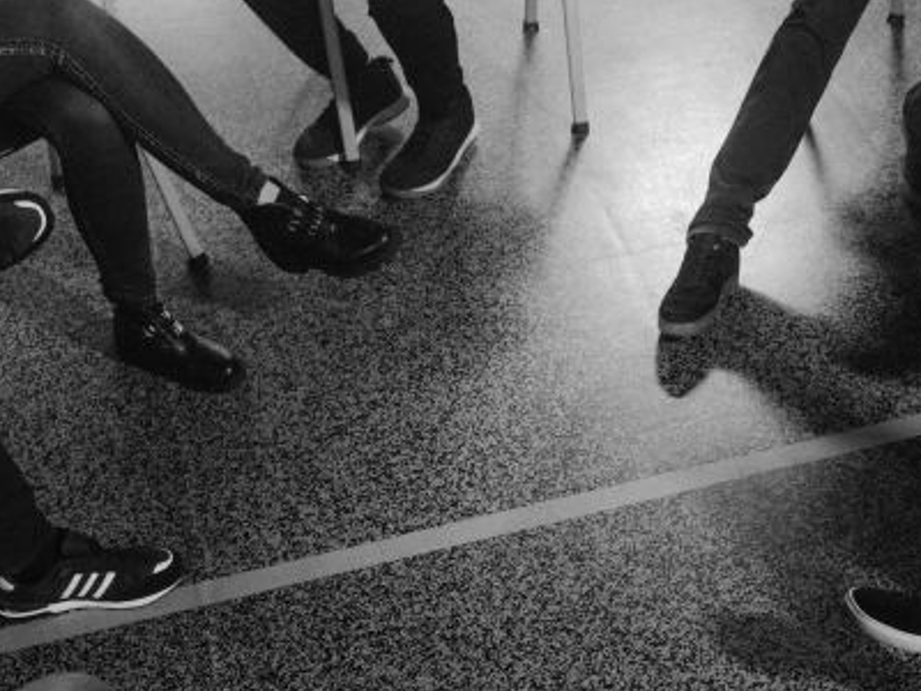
i need the depth for the black ankle boot located at (173,348)
A rough figure will do. Write numbers in words.
Two hundred centimetres

The point at (482,330) is it farther from camera than the point at (362,51)?
No

How far is the metal chair leg located at (335,58) from where the picture was taken? A rough figure will do. Write numbers in words.
Two hundred twenty-seven centimetres

Distance from the black ankle boot located at (173,348) to the point at (482,464)? A rough figure will do. Write numbers in words.
Forty-nine centimetres

